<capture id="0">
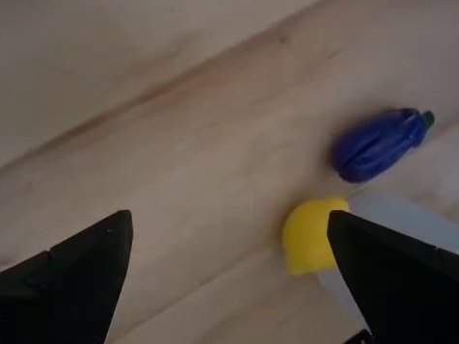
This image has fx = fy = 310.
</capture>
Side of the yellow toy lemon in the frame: right.
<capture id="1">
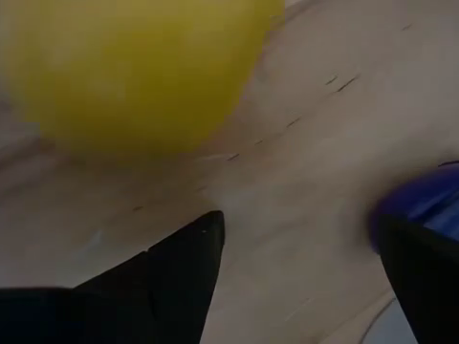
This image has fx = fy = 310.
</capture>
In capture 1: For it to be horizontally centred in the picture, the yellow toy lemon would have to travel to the right.
